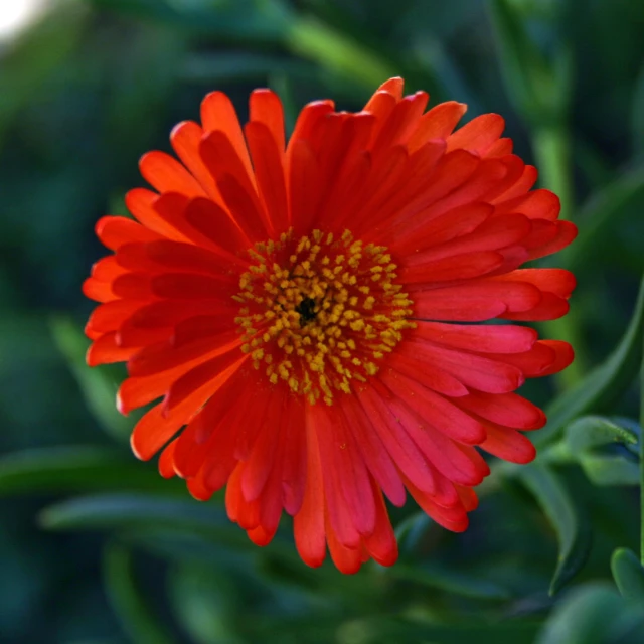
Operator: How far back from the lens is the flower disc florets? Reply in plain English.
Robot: In camera coordinates, the flower disc florets has a depth of 13.4 centimeters.
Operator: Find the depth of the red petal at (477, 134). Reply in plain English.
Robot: The depth of the red petal at (477, 134) is 11.2 centimeters.
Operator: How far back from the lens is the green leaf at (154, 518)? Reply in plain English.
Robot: The green leaf at (154, 518) is at a depth of 14.6 centimeters.
